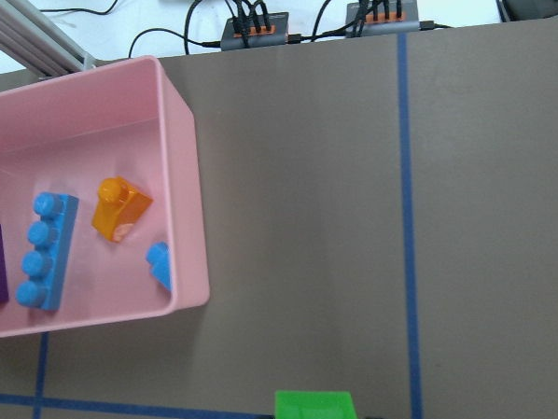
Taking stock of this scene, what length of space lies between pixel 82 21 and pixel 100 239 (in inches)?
16.71

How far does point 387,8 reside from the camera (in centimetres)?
54.5

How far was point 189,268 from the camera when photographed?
408mm

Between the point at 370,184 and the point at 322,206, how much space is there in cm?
5.5

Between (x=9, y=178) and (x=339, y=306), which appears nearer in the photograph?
(x=339, y=306)

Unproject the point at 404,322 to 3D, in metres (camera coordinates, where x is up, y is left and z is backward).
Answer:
(-0.107, -0.119, -0.406)

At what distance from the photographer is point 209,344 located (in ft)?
1.45

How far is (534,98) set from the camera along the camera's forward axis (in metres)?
0.43

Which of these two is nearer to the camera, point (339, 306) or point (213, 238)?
point (339, 306)

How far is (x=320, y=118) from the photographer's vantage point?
1.539 ft

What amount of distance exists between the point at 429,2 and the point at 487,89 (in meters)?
0.22

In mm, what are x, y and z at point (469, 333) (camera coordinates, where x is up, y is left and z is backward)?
(-114, -175, -393)

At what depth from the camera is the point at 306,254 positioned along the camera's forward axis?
440mm

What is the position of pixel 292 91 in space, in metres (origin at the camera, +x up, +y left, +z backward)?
(0.132, -0.015, -0.483)

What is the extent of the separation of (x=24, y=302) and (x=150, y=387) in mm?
160

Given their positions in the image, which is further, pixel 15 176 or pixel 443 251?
pixel 15 176

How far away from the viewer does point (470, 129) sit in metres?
0.43

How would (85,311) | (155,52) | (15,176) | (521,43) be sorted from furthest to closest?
(155,52) → (15,176) → (85,311) → (521,43)

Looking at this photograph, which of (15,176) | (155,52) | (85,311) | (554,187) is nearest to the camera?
(554,187)

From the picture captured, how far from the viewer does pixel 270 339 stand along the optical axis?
0.43 meters

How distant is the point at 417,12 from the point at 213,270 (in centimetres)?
41.6

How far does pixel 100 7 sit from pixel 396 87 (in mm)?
529

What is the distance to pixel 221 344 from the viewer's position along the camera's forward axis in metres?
0.44
